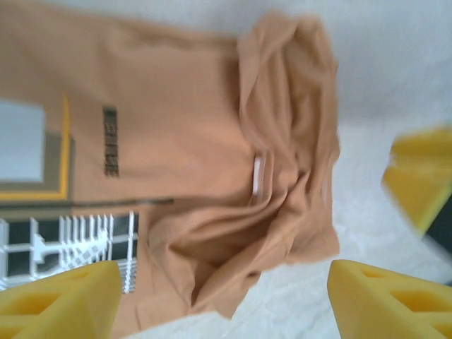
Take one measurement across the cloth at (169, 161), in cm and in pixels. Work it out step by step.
True size ≈ 21.5 cm
Endpoints: (169, 27), (169, 320)
Apparent size = 320 − 27 = 293 px
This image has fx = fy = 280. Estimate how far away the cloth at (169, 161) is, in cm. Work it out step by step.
Distance from the camera = focal length × true size / apparent size = 280 × 21.5 / 293 = 20.5 cm
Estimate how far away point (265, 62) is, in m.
0.20
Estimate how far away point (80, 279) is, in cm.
7.4
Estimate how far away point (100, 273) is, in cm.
7.8
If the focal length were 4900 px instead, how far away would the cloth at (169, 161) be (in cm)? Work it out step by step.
Distance from the camera = focal length × true size / apparent size = 4900 × 21.5 / 293 = 359.6 cm
